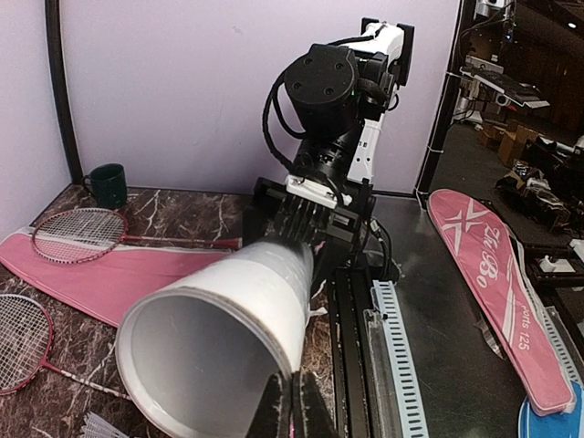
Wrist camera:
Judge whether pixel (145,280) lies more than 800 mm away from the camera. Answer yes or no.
No.
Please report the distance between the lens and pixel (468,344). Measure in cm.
44.3 cm.
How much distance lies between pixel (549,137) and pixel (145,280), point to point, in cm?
455.1 cm.
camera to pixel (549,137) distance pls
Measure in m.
2.929 m.
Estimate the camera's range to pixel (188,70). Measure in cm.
66.5 cm.
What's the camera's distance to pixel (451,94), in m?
0.642 m.
